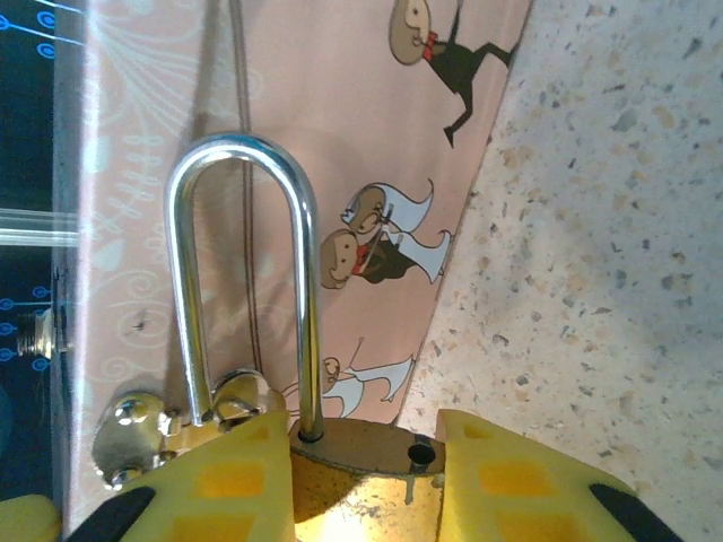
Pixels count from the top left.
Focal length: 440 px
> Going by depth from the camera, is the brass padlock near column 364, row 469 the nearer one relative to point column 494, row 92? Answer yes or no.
Yes
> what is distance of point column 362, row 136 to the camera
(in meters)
The distance from the camera to point column 362, row 136 is 0.087 meters.
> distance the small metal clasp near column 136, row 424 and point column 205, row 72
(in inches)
The distance from the small metal clasp near column 136, row 424 to point column 205, row 72 is 2.4 inches.
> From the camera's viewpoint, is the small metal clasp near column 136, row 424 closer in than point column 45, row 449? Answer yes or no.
Yes
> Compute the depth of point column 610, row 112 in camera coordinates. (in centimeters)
Point column 610, row 112 appears at a camera distance of 8.7 centimeters.
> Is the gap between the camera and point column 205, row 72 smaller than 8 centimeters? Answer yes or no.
Yes
